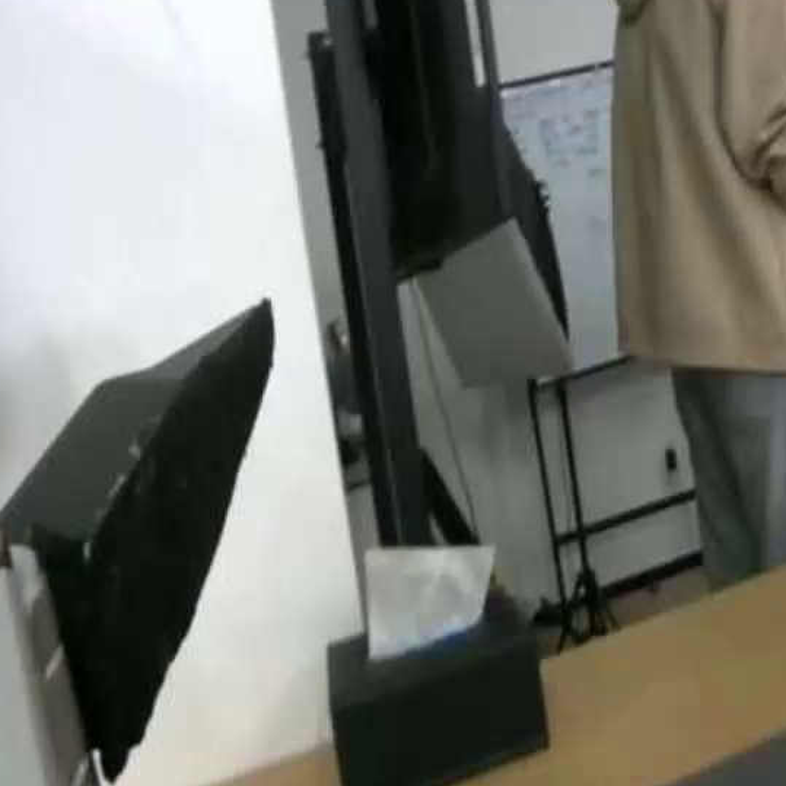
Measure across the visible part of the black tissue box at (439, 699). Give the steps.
Actual size: about 19.6 cm
Edge pixels: (334, 736), (539, 665)
Size in pixels = sqrt((539 - 334)^2 + (736 - 665)^2) = 217 px
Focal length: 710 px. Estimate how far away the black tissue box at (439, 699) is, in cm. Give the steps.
Distance = focal length * actual size / size in pixels = 710 * 19.6 / 217 = 64.1 cm
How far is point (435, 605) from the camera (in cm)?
69.9
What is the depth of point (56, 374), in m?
0.740
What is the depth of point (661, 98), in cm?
130.5
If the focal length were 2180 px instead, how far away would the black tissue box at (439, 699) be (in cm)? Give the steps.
Distance = focal length * actual size / size in pixels = 2180 * 19.6 / 217 = 196.9 cm
